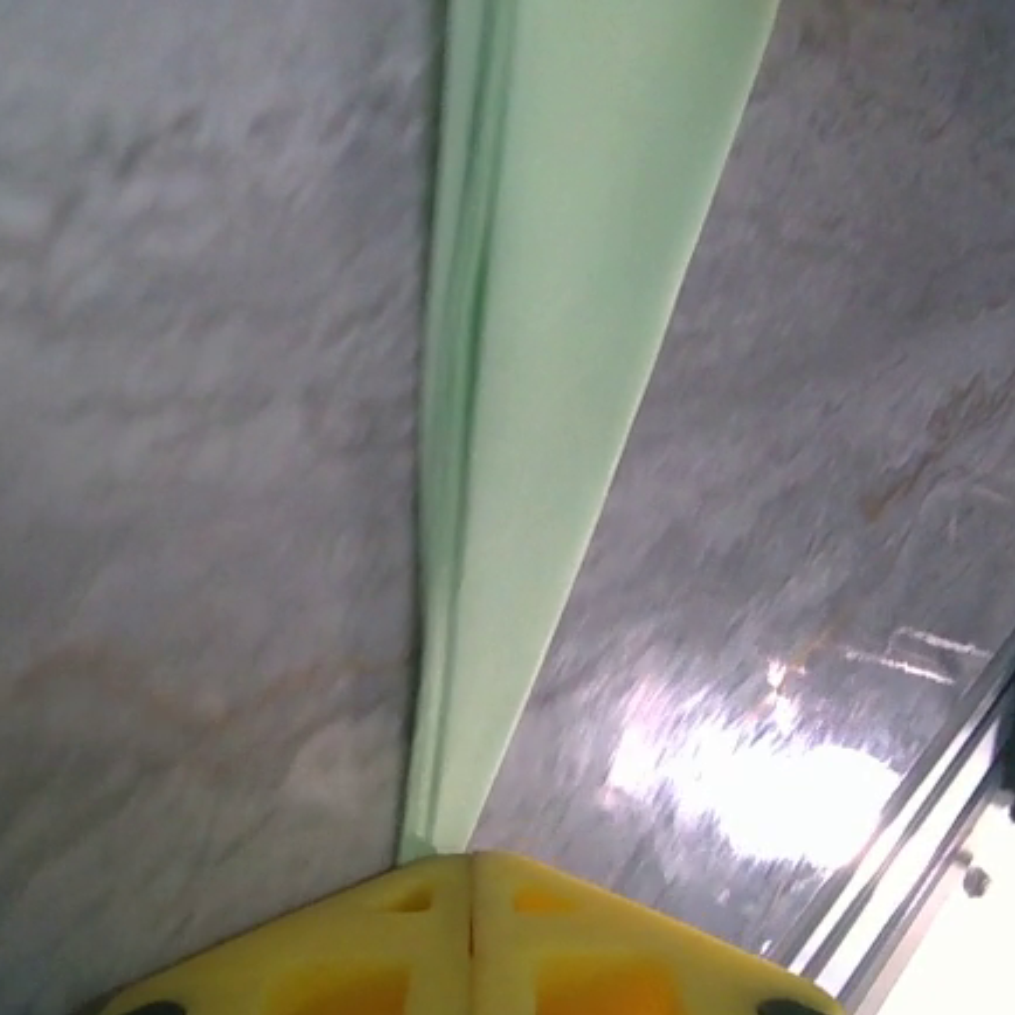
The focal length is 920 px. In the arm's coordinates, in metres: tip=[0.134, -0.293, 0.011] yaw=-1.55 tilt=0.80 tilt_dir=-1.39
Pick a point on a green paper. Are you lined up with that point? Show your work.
Green paper: pixel (592, 111)
Spot straight below the gripper: (449, 898)
Gap right in the picture ~ 0.018 m
Gap up in the picture ~ 0.076 m
Picture right, in the arm's axes = (cos(yaw), sin(yaw)) = (cos(-1.55), sin(-1.55)) = (0.021, -1.000)
Picture up, in the arm's axes = (-sin(yaw), cos(yaw)) = (1.000, 0.021)
Move = gap right * picture right + gap up * picture up = 0.018 * (0.021, -1.000) + 0.076 * (1.000, 0.021) = (0.076, -0.016) m
Target = tip + move = (0.134, -0.293) + (0.076, -0.016) = (0.210, -0.309) m
Length of the move = sqrt(0.076**2 + (-0.016)**2) = 0.078 m
Lined up (within 0.02 m)? 0.078 >= 0.02, so no
